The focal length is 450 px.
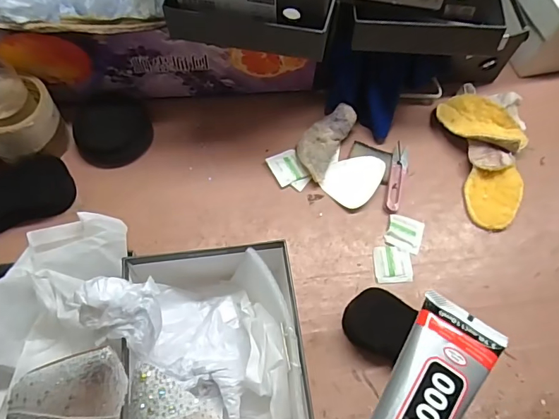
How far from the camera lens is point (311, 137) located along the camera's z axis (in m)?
0.573

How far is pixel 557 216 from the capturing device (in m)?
0.570

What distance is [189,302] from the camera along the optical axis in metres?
0.480

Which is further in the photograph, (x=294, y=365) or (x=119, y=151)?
(x=119, y=151)

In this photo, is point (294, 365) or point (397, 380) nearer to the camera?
point (397, 380)

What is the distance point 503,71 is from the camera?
25.71 inches

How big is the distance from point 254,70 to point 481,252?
14.20 inches

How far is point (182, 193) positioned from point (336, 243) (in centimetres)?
19.9

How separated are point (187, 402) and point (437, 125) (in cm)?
50.8

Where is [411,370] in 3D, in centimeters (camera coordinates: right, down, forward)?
(8.1, 9.9, 27.6)

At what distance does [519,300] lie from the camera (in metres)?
0.515

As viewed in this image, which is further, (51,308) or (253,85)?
(253,85)

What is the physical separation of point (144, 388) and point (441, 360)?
0.175 metres

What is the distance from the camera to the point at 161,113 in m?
0.601

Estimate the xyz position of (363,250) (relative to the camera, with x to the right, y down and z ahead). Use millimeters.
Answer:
(100, 48, 536)

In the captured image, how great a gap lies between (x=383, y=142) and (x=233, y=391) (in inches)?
14.66

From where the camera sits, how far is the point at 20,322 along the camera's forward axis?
1.437ft

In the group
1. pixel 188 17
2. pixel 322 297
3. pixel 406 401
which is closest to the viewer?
pixel 406 401

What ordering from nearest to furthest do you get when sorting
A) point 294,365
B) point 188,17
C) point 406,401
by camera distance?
1. point 406,401
2. point 294,365
3. point 188,17

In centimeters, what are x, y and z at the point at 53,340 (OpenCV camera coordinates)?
(-22.7, 13.2, 45.4)

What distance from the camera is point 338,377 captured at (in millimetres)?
470

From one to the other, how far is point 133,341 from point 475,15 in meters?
0.463

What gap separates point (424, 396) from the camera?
10.51 inches
